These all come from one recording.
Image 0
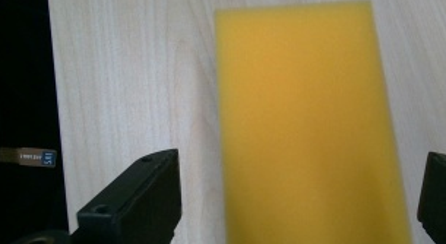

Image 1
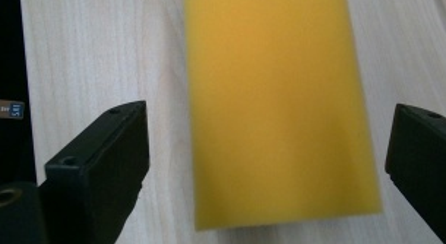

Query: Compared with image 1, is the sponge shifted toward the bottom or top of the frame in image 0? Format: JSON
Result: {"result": "bottom"}
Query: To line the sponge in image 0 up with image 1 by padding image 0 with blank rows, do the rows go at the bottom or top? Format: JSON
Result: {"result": "bottom"}
